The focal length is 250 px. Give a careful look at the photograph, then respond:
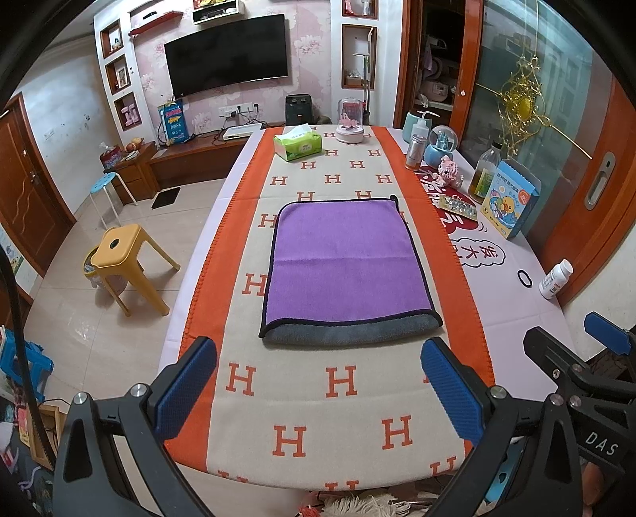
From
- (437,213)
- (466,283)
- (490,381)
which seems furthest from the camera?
(437,213)

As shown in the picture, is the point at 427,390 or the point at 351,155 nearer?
the point at 427,390

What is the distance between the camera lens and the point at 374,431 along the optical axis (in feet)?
0.917

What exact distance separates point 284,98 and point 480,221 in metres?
2.038

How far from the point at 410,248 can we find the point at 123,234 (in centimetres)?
136.3

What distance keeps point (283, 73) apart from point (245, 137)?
26.37 inches

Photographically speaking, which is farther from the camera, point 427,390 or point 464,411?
point 427,390

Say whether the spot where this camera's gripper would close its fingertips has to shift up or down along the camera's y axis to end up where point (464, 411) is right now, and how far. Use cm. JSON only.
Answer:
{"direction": "down", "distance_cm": 1.7}

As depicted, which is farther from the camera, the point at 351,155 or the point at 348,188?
the point at 351,155

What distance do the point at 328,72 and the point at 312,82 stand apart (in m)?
0.174

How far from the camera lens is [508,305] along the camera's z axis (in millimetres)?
390

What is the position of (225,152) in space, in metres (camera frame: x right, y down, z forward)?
(-0.781, -1.008, 1.829)

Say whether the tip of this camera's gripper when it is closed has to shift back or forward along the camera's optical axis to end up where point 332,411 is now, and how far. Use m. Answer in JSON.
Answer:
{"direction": "forward", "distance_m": 0.171}

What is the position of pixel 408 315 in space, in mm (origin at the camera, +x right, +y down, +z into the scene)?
(143, 72, 361)

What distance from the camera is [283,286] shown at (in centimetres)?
42.9

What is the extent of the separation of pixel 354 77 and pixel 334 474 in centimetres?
237.2

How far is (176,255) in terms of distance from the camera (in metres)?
1.496

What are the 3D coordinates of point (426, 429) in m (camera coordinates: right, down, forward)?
(0.160, 0.232, 0.273)

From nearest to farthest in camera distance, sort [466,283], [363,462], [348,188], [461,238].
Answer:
[363,462] < [466,283] < [461,238] < [348,188]

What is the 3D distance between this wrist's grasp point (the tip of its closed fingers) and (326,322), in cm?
24.3

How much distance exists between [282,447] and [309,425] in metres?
0.052

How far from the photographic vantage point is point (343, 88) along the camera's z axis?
5.512 ft

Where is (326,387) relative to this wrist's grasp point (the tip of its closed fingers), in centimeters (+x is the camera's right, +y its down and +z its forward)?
(1.5, 13.6, 19.3)

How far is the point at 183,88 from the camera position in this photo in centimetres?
154.3

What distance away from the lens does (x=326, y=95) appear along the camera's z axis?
5.878 ft

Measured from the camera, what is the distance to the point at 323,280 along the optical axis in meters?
0.435

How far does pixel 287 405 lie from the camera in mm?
307
